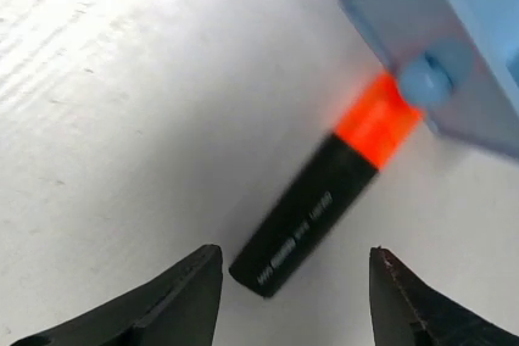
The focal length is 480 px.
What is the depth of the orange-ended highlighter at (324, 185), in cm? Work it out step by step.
Physical size: about 2.5 cm
Endpoints: (302, 168), (349, 206)
Apparent size = sqrt((349 - 302)^2 + (206 - 168)^2) = 60 px
Distance = focal length * physical size / apparent size = 480 * 2.5 / 60 = 20.0 cm
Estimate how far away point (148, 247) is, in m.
0.20
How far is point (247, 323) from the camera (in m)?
0.22
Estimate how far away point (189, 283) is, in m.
0.11
